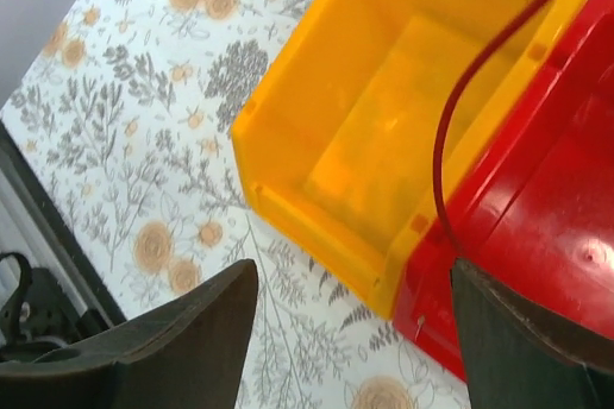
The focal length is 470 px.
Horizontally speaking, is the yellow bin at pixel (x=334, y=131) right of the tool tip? nope
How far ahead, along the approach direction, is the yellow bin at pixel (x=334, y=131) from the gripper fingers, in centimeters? 15.8
